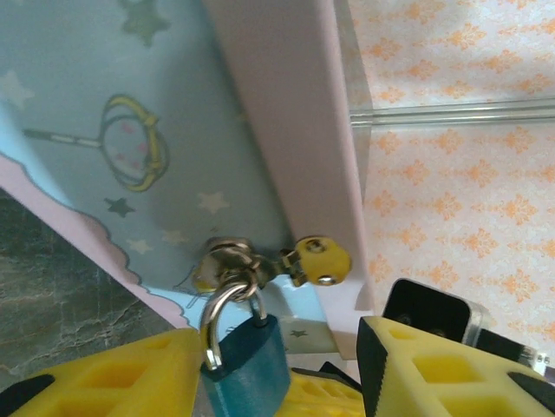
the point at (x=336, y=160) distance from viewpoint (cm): 6.2
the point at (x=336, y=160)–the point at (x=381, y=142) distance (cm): 77.3
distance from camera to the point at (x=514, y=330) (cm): 59.5
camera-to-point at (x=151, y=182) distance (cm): 7.0
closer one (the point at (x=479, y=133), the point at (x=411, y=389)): point at (x=411, y=389)
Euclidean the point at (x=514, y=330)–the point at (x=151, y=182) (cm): 72.6
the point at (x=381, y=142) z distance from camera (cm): 78.4
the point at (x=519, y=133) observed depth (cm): 67.6
